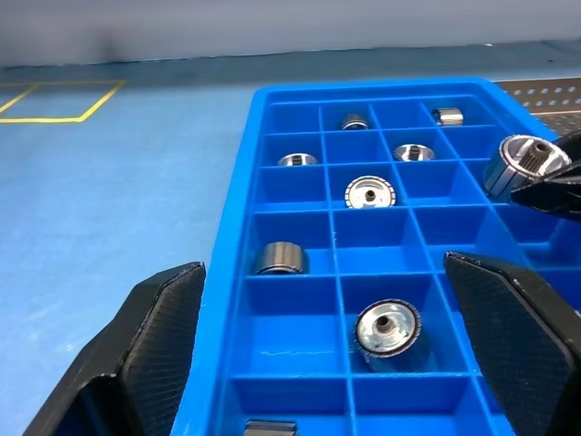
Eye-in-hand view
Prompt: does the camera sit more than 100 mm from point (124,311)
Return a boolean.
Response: false

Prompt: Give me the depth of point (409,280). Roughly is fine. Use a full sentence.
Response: Point (409,280) appears at a camera distance of 196 mm.

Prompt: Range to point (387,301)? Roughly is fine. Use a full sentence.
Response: In camera coordinates, point (387,301) has a depth of 190 mm.

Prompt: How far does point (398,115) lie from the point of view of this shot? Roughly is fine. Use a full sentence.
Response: From where the picture was taken, point (398,115) is about 333 mm away.

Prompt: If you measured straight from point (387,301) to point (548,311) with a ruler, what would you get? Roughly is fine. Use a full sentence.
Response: Point (548,311) lies at a distance from point (387,301) of about 129 mm.

